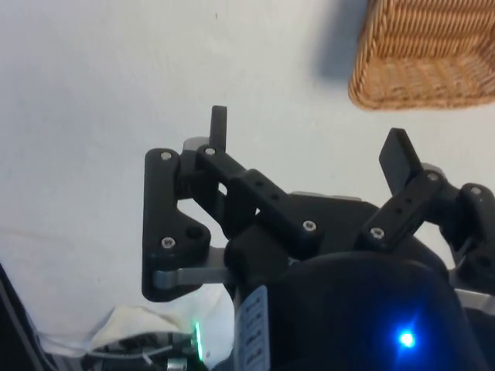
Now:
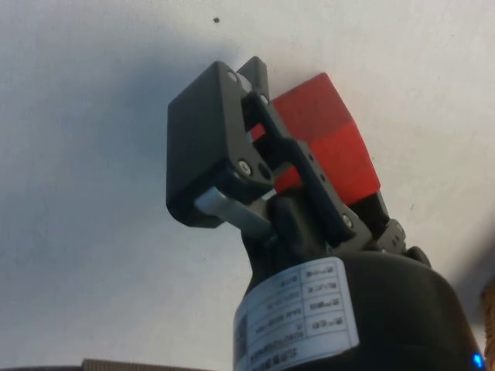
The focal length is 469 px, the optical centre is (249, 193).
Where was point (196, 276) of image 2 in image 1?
[103, 40]
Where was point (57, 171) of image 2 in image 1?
out of view
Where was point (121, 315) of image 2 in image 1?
[58, 85]
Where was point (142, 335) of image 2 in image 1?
[82, 105]
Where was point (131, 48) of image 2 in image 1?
out of view
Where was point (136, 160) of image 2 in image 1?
out of view
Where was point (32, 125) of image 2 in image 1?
out of view
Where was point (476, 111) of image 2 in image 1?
out of view
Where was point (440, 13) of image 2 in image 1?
out of view
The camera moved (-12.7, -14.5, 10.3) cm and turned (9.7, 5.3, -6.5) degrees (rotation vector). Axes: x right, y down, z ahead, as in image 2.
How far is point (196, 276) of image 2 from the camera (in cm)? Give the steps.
In image 1: (103, 40)
Lens distortion: small
With the camera's turn undone = (103, 40) rotated by (-9.7, -5.3, 6.5) degrees = (75, 103)
Parallax in y = 103 - 276 = -173 px
Pixels from centre = 103 - 193 = -90 px
Depth = (focal length × move down - pixels from centre × move ahead) / parallax = (469 × (-14.5) - (-90) × 10.3) / (-173) = (-6800.5 - (-927)) / (-173) = -5873.5 / (-173) = 34.0 cm
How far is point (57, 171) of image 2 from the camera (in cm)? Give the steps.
In image 1: out of view, so can't triangulate
Depth ≈ 27.1 cm
